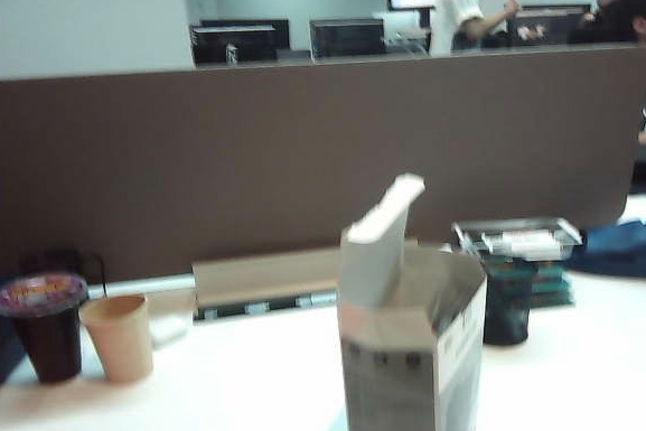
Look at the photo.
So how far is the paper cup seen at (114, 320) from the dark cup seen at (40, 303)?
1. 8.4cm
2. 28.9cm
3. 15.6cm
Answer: 1. 8.4cm
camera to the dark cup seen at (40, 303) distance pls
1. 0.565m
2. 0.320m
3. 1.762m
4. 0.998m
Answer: 1. 0.565m
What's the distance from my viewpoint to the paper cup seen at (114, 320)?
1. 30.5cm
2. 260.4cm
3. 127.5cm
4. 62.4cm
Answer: 4. 62.4cm
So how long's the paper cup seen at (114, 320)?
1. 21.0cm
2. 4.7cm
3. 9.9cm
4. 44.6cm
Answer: 3. 9.9cm
